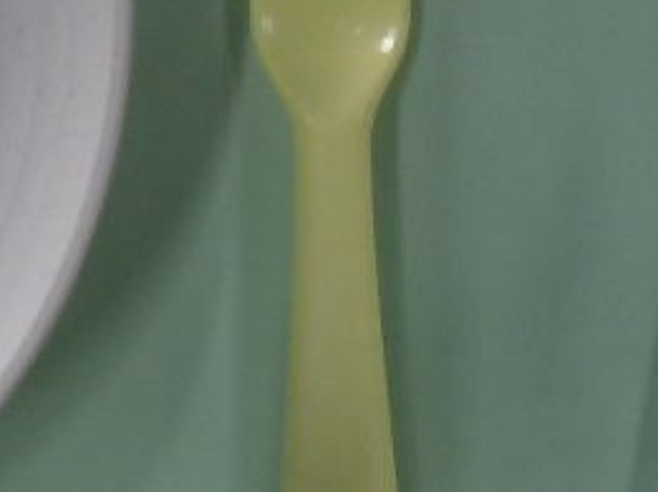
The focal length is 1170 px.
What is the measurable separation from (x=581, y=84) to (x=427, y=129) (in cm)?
2.6

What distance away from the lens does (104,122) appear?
0.169 metres

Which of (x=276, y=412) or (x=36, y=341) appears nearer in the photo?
(x=36, y=341)

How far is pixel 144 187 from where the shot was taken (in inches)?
7.72

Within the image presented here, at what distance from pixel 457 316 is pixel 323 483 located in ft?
0.117

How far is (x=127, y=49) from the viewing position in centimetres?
17.0

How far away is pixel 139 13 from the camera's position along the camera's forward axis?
0.197 metres

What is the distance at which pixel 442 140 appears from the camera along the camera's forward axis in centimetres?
19.7

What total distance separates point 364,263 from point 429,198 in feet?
0.052

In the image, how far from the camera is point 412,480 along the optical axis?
0.643 feet

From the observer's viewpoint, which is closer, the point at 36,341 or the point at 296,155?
the point at 36,341

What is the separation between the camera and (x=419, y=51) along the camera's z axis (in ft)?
0.646

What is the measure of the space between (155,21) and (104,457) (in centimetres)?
7.4

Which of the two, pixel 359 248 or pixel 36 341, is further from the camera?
pixel 359 248

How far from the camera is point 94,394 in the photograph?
0.196m

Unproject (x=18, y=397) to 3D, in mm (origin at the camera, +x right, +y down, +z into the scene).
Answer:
(-53, 26, 195)

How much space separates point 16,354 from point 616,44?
4.27 inches

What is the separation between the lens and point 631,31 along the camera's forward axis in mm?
197

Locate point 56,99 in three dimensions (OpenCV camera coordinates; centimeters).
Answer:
(-4.2, -2.3, 18.2)

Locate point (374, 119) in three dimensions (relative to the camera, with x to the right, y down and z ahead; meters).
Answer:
(0.007, -0.021, 0.197)
